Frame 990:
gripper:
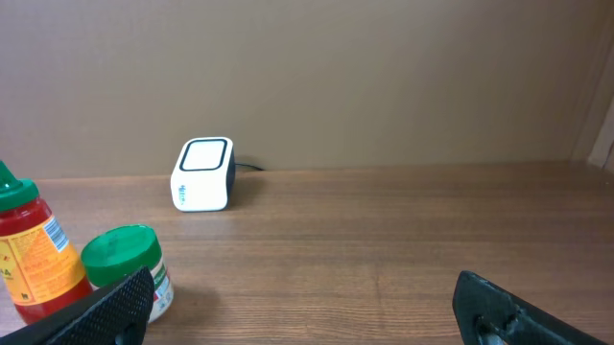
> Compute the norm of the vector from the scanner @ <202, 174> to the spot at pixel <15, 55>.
16.8 inches
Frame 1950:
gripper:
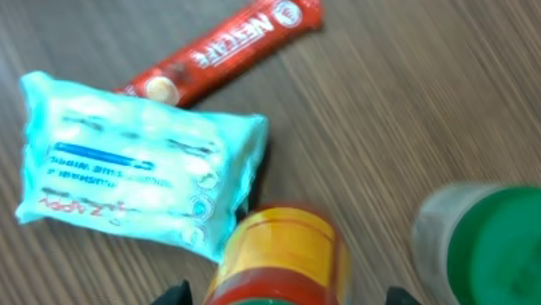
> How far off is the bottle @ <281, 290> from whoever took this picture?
3.6 inches
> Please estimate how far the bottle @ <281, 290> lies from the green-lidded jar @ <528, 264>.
4.8 inches
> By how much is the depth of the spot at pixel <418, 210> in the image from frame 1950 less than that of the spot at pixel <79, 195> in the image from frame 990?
13.3 inches
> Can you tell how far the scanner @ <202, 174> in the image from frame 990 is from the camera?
19.4 inches
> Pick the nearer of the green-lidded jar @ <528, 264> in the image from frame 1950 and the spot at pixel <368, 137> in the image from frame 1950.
the green-lidded jar @ <528, 264> in the image from frame 1950
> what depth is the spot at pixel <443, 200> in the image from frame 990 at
20.0 inches
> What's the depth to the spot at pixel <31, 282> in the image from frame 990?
10.7 inches
